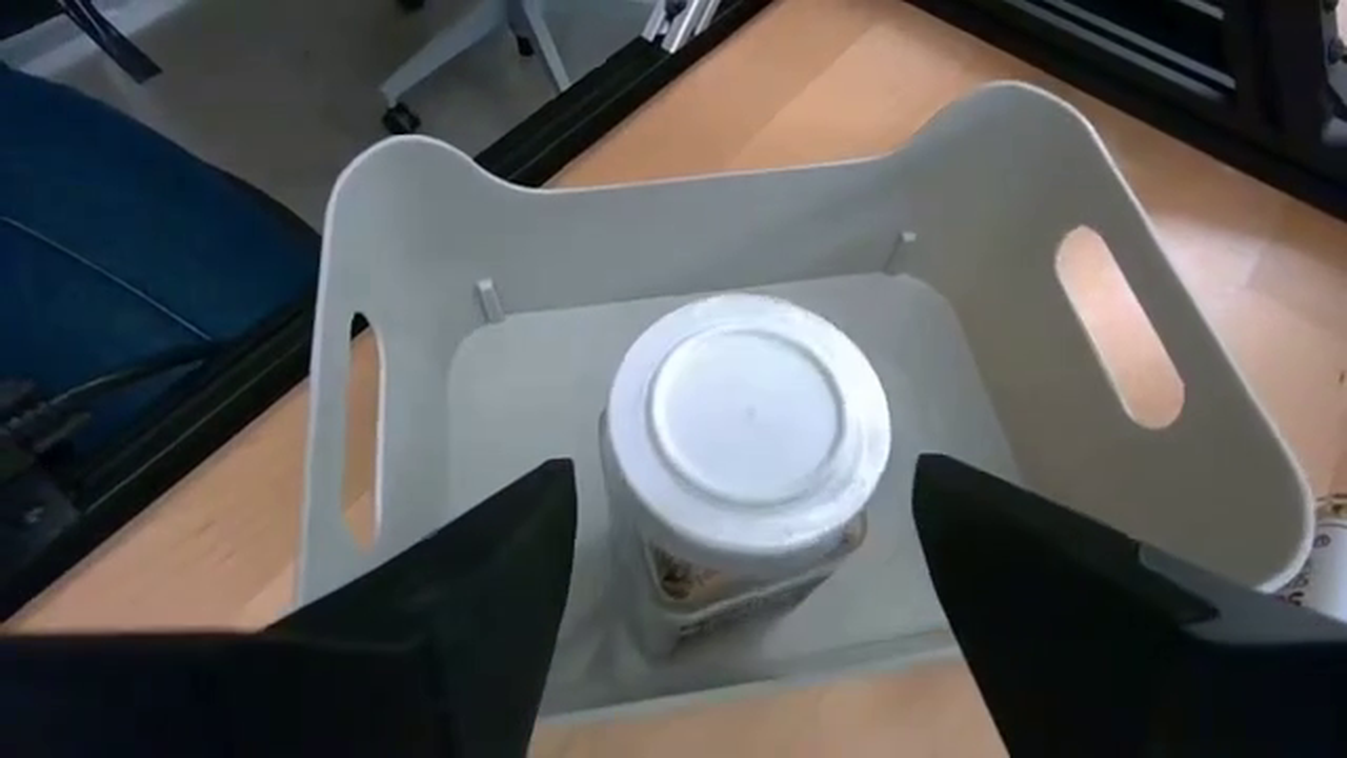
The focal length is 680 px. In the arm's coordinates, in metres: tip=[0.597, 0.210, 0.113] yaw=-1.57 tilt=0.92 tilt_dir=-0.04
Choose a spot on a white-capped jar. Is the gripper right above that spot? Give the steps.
White-capped jar: pixel (741, 483)
Going straight down, the gripper lands at: (738, 496)
Gap right in the image: about -0.001 m
Gap up in the image: about -0.002 m
Image right, in the arm's axes = (cos(yaw), sin(yaw)) = (cos(-1.57), sin(-1.57)) = (0.001, -1.000)
Image up, in the arm's axes = (-sin(yaw), cos(yaw)) = (1.000, 0.001)
Move = gap right * image right + gap up * image up = -0.001 * (0.001, -1.000) + (-0.002) * (1.000, 0.001) = (-0.002, 0.001) m
New position = tip + move = (0.597, 0.210) + (-0.002, 0.001) = (0.595, 0.211) m
Length of the move = sqrt((-0.002)^2 + 0.001^2) = 0.002 m
Lined up (within 0.02 m)? 0.002 < 0.02, so yes
